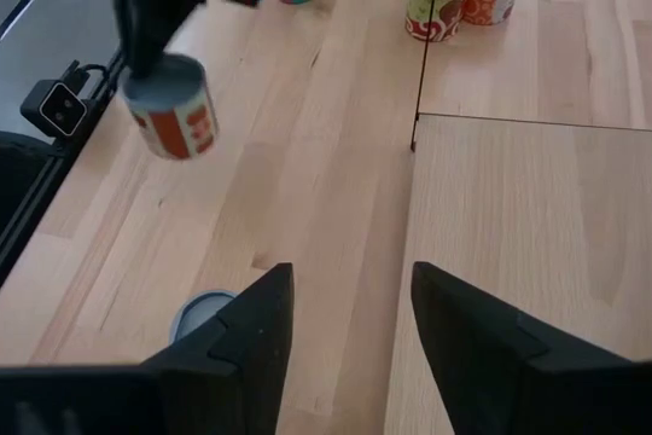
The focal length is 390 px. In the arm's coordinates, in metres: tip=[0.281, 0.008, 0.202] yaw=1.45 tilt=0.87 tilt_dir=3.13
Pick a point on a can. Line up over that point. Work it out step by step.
Can: at (168, 98)
Going straight down, the gripper lands at: (369, 376)
Gap right in the picture ≈ -0.128 m
Gap up in the picture ≈ 0.167 m
Picture right, in the arm's axes = (cos(yaw), sin(yaw)) = (cos(1.45), sin(1.45)) = (0.121, 0.993)
Picture up, in the arm's axes = (-sin(yaw), cos(yaw)) = (-0.993, 0.121)
Move = gap right × picture right + gap up × picture up = -0.128 × (0.121, 0.993) + 0.167 × (-0.993, 0.121) = (-0.181, -0.107) m
Target = tip + move = (0.281, 0.008) + (-0.181, -0.107) = (0.100, -0.099) m
Length of the move = √((-0.181)² + (-0.107)²) = 0.210 m
Already lined up (within 0.02 m)? 0.210 ≥ 0.02, so no
